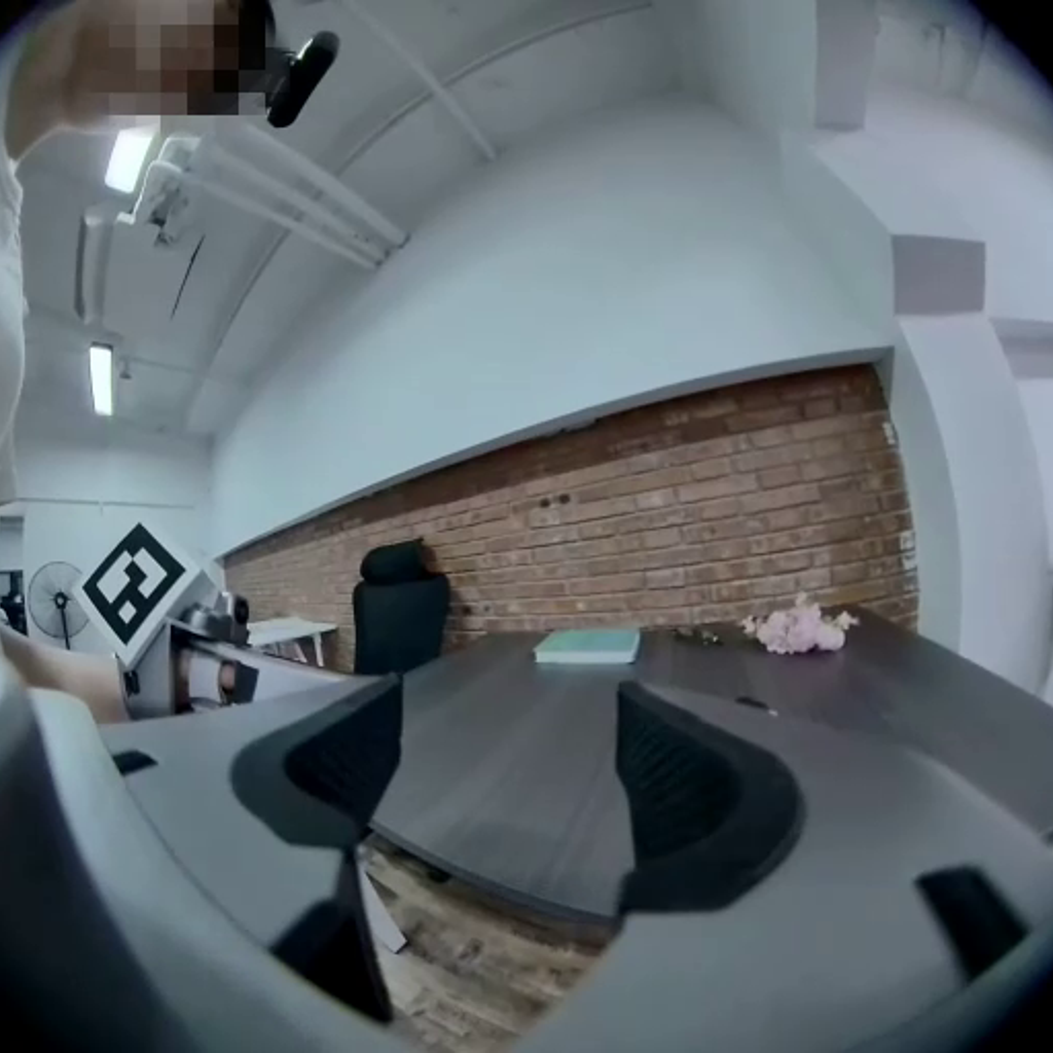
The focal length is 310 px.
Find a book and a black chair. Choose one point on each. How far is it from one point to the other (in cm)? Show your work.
Book: at (587, 644), depth ≈ 74.9 cm
Black chair: at (402, 597), depth ≈ 117.3 cm
Gap across the image ≈ 62.1 cm
Depth gap = 117.3 - 74.9 = 42.4 cm
Total distance = √(gap across the image² + depth gap²) = √(62.1² + 42.4²) = 75.2 cm
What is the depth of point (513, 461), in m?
1.10
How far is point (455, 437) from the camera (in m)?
1.06
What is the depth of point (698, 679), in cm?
49.9
